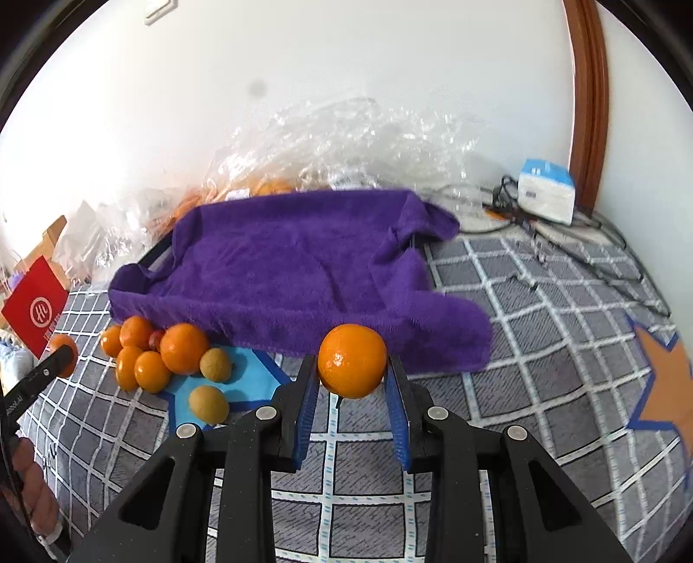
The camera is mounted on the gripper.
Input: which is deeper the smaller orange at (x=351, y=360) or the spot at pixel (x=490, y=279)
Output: I think the spot at pixel (x=490, y=279).
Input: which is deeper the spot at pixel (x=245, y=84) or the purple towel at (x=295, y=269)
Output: I think the spot at pixel (x=245, y=84).
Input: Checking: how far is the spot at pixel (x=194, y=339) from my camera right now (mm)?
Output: I'd estimate 169 millimetres.
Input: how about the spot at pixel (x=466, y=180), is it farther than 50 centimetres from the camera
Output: No.
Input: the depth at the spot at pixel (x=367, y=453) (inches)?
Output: The spot at pixel (x=367, y=453) sits about 5.1 inches away.
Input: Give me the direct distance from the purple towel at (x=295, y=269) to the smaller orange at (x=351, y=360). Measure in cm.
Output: Around 16.7 centimetres, point to point.
